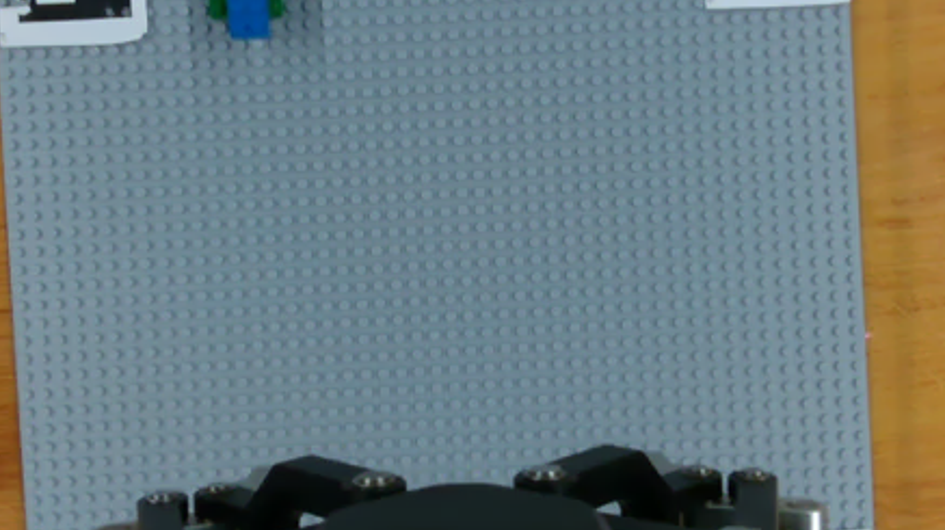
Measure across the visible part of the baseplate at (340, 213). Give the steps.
Actual size ≈ 38.3 cm
Edges: (8, 233), (854, 183)
Size in the image = √((854 - 8)² + (233 - 183)²) = 847 px
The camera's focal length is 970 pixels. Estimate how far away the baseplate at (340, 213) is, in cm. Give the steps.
Distance = focal length · actual size / size in the image = 970 · 38.3 / 847 = 43.9 cm
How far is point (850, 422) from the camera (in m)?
0.44
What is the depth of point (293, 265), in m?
0.44
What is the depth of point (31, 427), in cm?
44.3
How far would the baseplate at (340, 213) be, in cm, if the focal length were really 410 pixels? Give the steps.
Distance = focal length · actual size / size in the image = 410 · 38.3 / 847 = 18.5 cm
